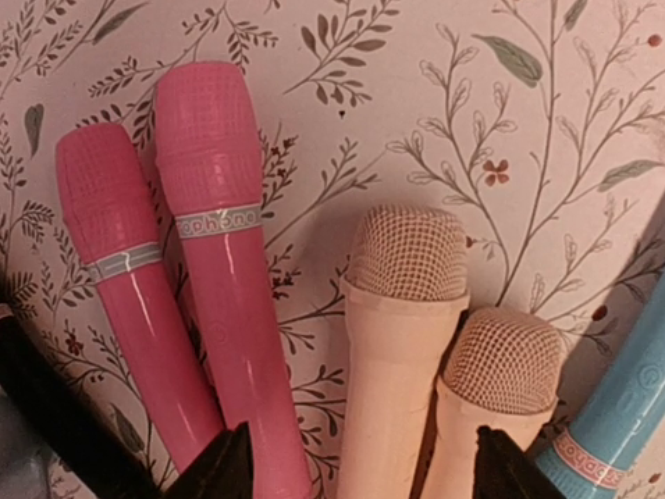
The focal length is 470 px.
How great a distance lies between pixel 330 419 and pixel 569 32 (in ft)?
0.695

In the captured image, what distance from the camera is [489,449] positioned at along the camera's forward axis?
8.6 centimetres

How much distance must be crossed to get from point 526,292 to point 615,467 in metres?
0.087

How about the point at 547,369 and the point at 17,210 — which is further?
the point at 17,210

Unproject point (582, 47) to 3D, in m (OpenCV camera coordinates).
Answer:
(0.110, -0.088, 0.176)

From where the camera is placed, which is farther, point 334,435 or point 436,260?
point 334,435

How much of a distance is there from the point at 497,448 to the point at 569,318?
0.432ft

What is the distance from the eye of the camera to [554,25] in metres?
0.177

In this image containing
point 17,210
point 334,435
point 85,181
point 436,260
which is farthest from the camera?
point 17,210

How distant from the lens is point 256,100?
0.690 ft

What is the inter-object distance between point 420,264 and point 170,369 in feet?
0.395

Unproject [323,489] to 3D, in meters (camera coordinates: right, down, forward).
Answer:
(-0.006, 0.126, 0.227)

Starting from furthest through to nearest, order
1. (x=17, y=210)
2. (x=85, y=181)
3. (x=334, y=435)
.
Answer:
(x=17, y=210), (x=334, y=435), (x=85, y=181)

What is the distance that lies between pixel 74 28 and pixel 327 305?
0.215 meters

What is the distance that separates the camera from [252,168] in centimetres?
18.6

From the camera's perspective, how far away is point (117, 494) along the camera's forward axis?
0.225 meters

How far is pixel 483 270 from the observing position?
0.648 feet

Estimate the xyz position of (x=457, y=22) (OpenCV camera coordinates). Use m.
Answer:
(0.054, -0.099, 0.187)

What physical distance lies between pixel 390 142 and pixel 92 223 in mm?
135

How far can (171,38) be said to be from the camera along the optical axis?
0.710 ft

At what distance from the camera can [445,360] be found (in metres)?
0.176

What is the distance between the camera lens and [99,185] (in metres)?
0.189

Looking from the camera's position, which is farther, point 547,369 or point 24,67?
point 24,67
